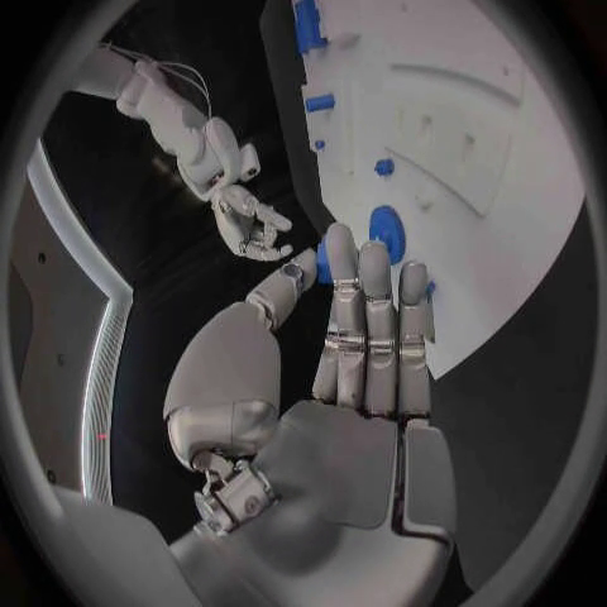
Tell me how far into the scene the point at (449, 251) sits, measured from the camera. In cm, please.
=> about 11.7 cm
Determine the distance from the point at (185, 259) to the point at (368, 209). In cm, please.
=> about 151.7 cm
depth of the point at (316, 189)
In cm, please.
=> about 45.2 cm
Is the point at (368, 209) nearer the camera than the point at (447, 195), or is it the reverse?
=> the point at (447, 195)
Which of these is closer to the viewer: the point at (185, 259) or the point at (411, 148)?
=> the point at (411, 148)
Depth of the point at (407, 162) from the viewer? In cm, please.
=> about 12.3 cm
